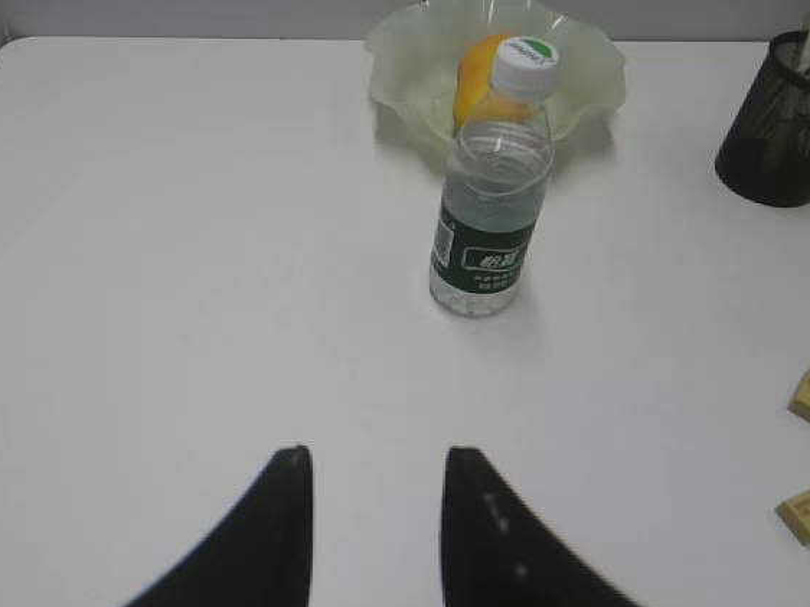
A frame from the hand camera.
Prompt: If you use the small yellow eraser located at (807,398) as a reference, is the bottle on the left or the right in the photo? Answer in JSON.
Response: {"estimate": "left"}

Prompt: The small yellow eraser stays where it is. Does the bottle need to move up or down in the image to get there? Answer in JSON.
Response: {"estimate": "down"}

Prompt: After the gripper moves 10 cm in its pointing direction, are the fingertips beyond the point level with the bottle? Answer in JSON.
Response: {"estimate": false}

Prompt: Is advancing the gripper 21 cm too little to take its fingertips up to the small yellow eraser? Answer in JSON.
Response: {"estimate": true}

